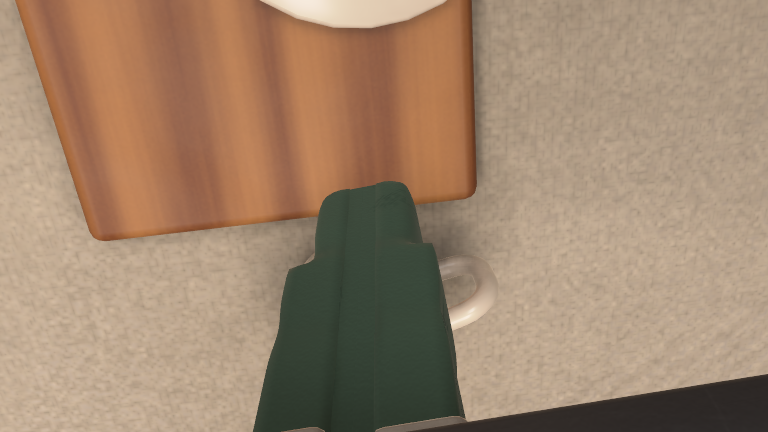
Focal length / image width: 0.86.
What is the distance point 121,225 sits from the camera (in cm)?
33.1

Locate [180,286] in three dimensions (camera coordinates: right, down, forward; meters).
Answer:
(-0.112, 0.039, 0.367)

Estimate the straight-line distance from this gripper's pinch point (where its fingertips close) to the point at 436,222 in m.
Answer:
0.21

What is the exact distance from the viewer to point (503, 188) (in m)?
0.36

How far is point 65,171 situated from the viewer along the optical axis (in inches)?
13.08

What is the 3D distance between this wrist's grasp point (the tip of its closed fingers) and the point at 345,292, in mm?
42

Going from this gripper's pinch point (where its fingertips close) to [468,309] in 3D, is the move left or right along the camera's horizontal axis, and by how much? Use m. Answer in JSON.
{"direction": "right", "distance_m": 0.042}

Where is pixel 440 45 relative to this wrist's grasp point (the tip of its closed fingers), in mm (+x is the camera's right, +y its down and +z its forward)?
(29, -80, 153)

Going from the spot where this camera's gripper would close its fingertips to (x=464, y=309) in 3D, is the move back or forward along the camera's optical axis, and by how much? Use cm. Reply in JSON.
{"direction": "forward", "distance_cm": 15.8}

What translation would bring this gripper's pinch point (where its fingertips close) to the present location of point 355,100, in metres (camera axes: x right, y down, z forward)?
(-0.011, -0.056, 0.161)

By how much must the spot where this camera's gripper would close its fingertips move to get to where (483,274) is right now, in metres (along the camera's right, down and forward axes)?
(0.051, 0.027, 0.172)

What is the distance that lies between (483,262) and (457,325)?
4.0cm

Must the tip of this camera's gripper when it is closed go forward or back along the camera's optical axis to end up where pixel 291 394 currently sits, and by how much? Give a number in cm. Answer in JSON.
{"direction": "back", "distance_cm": 6.1}

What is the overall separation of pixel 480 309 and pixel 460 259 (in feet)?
0.14

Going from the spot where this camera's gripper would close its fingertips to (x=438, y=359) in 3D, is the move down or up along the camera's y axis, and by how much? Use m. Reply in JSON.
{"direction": "down", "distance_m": 0.018}

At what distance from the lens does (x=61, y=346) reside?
0.38 meters

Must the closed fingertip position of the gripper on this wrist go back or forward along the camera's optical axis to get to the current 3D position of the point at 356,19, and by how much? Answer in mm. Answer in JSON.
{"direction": "forward", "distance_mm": 138}

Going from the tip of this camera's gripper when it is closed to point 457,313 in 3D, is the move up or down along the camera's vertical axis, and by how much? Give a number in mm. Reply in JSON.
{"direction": "down", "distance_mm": 44}

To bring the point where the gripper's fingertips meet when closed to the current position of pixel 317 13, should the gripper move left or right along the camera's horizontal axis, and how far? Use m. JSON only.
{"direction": "left", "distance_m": 0.026}
